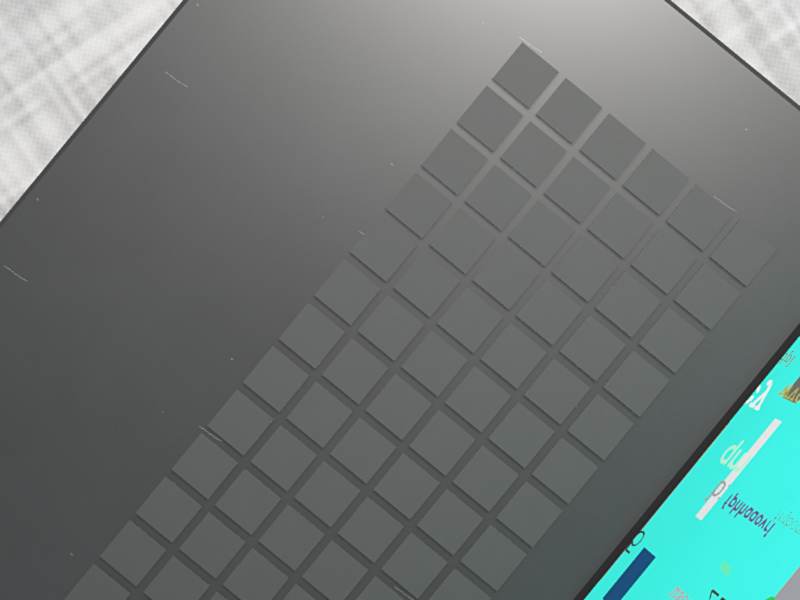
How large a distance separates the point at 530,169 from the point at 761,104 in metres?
0.081

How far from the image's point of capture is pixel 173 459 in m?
0.606

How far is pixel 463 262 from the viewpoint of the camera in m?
0.605

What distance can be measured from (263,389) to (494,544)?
0.094 m

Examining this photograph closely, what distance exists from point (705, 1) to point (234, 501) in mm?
236

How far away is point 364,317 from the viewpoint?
606 mm

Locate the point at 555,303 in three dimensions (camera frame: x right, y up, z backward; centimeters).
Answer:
(5.3, -0.1, -60.5)

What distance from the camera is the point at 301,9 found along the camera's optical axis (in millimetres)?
608

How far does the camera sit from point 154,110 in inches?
23.91

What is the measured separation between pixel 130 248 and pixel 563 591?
187mm

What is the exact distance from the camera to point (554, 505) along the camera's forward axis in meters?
0.604

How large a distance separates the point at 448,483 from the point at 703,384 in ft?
0.304

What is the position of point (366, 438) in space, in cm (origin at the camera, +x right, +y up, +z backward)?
(-1.1, -4.7, -60.5)

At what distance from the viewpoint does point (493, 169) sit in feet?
1.988

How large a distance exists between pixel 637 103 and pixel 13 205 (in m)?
0.217

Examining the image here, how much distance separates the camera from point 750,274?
1.986 feet

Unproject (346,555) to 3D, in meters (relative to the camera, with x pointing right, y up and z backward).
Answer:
(-0.018, -0.086, -0.604)

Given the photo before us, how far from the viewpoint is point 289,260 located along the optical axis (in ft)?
1.990
